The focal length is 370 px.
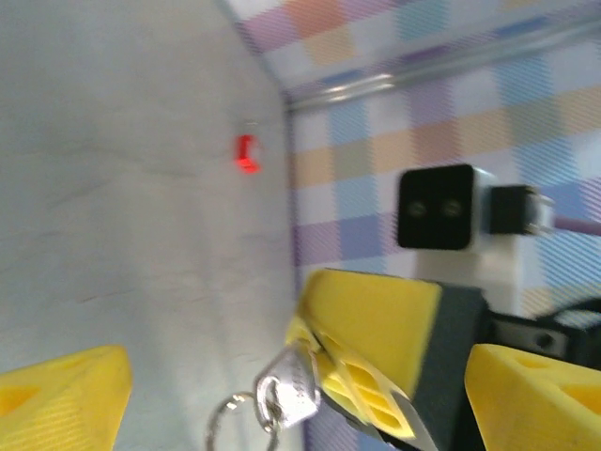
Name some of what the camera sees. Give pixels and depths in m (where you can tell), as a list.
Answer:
- small silver key [293,388]: 0.102 m
- ring [231,425]

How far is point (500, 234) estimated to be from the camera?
6.49 inches

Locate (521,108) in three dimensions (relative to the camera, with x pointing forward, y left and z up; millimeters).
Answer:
(707, -438, 229)

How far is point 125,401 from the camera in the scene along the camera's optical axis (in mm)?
93

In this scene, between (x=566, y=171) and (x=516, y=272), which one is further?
(x=566, y=171)

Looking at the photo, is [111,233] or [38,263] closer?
[38,263]

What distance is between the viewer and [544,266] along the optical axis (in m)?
0.631

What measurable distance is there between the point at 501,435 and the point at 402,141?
2.476 feet

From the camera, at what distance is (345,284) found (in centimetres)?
10.8

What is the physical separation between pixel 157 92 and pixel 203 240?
169mm

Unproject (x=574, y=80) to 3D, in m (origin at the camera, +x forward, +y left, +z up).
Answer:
(0.686, -0.524, 0.275)

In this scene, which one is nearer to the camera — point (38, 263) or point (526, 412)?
point (526, 412)

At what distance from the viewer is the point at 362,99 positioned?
0.832m

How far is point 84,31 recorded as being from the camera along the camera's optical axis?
1.017 ft

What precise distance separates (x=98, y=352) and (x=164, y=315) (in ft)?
0.932

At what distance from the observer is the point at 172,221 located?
15.09 inches

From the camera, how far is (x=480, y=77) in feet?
2.457

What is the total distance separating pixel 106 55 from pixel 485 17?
0.675 m
